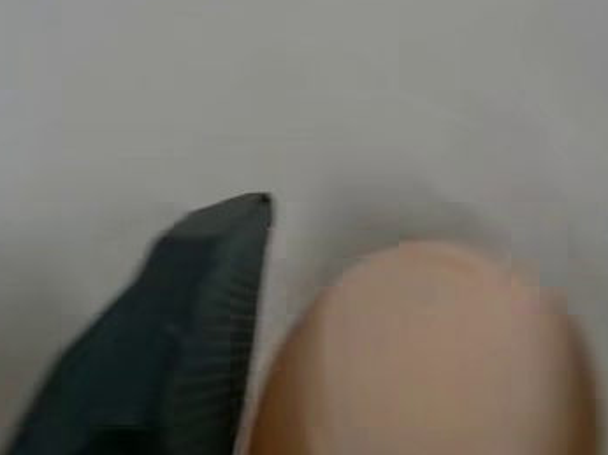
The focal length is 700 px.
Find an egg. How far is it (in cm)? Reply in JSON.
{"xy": [424, 447], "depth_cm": 6.8}
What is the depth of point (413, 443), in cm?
6.8
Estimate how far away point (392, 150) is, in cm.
12.6
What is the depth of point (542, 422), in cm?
7.1
